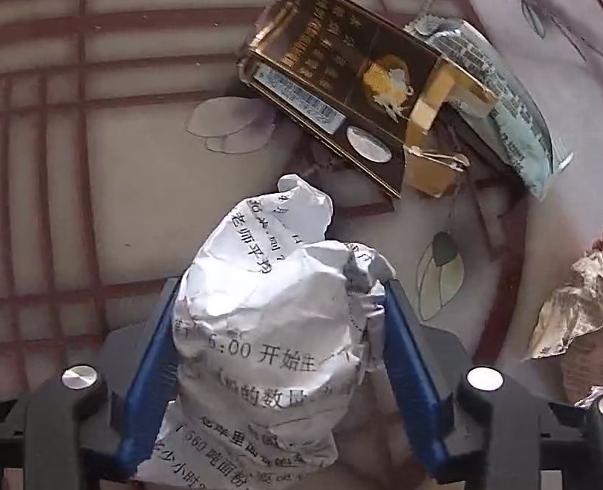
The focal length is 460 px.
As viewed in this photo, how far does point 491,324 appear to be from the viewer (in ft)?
0.543

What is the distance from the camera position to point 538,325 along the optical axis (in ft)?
0.545

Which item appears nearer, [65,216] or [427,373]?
[427,373]

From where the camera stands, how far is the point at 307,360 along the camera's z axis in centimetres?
9.6

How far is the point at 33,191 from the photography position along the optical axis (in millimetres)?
126

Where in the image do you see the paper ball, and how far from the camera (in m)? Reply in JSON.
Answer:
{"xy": [276, 347], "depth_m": 0.095}

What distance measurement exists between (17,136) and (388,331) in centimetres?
12.9

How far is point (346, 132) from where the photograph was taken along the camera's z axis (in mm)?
153

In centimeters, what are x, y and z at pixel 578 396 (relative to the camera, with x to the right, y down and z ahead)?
(11.5, 6.7, 15.9)

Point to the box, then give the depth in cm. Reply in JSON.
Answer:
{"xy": [343, 79], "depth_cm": 15.3}

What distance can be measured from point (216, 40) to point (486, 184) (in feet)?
0.410

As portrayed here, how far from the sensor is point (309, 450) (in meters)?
0.104

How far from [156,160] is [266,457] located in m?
0.096

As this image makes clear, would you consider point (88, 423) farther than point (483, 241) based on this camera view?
No

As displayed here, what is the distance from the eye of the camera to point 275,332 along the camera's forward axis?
9.5 cm

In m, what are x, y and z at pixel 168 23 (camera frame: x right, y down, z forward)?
(-0.051, -0.084, 0.155)

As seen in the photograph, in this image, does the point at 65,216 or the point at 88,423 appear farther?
the point at 65,216

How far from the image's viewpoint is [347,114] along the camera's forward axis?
0.149 meters

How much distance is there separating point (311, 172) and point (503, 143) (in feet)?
0.273
